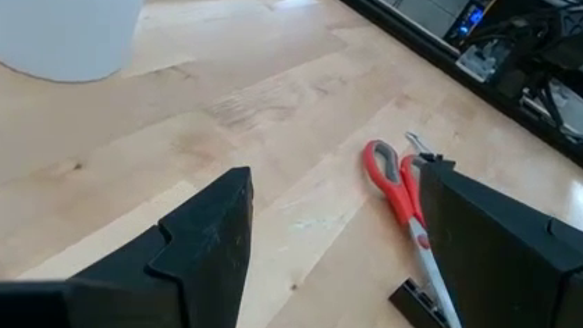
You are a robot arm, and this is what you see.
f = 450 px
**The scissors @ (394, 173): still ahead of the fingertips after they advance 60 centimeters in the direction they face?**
no

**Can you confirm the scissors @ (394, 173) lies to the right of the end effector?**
yes

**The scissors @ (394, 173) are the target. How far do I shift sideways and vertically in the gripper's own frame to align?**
right: 7.4 centimeters, then down: 12.9 centimeters

